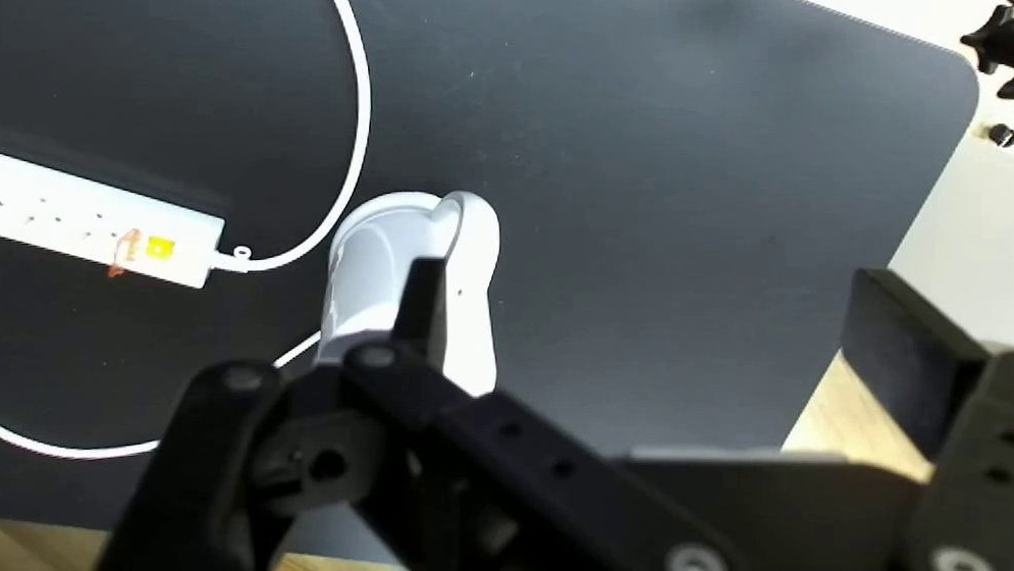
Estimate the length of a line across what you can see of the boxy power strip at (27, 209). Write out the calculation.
Actual size ≈ 6.1 cm
Edges: (19, 240), (40, 166)
Apparent size = √((40 − 19)² + (240 − 166)²) = 77 px
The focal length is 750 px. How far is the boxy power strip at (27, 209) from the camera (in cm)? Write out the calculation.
Depth = focal length × actual size / apparent size = 750 × 6.1 / 77 = 59.4 cm
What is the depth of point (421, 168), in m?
0.637
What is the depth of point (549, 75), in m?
0.617
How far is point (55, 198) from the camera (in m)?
0.590
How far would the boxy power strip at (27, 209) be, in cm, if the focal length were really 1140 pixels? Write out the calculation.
Depth = focal length × actual size / apparent size = 1140 × 6.1 / 77 = 90.3 cm
